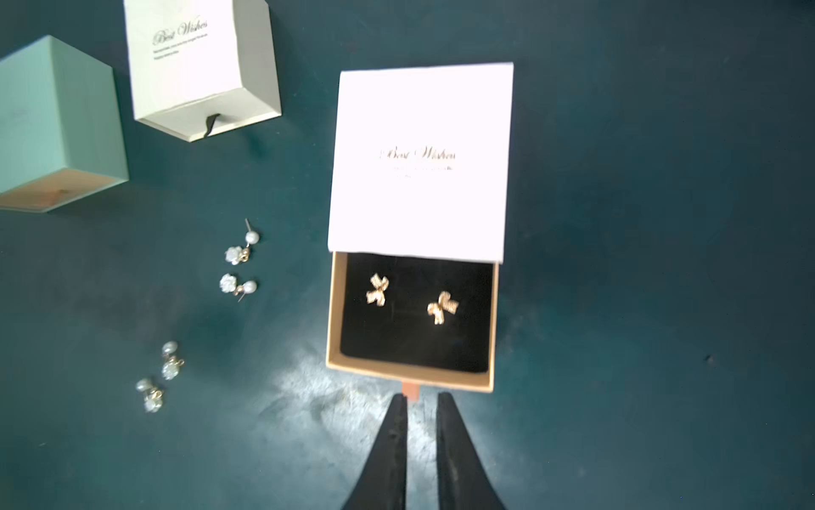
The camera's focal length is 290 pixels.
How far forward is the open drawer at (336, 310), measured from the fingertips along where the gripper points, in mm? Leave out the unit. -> 72
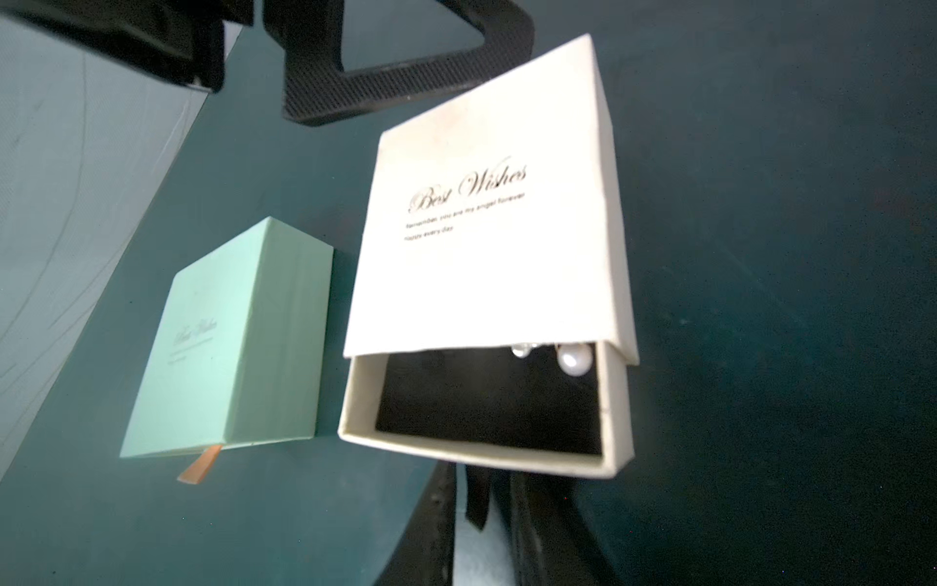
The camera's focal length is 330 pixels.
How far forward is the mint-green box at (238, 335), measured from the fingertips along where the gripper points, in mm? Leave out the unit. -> 53
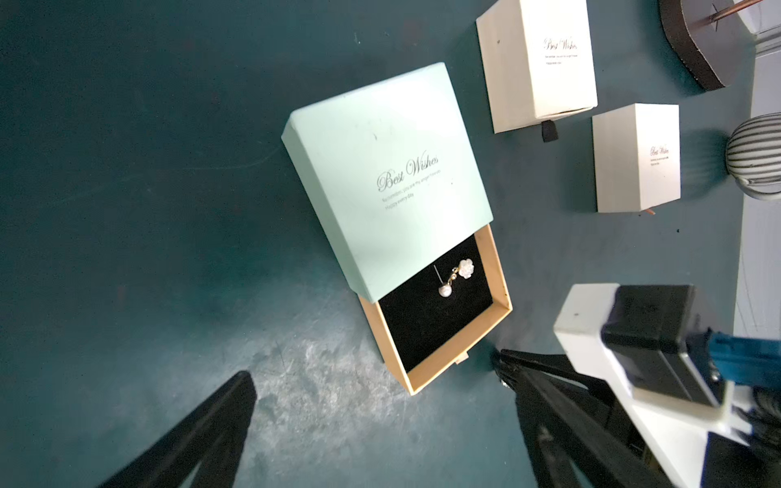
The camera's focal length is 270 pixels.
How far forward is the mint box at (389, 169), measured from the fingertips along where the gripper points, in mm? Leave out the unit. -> 69
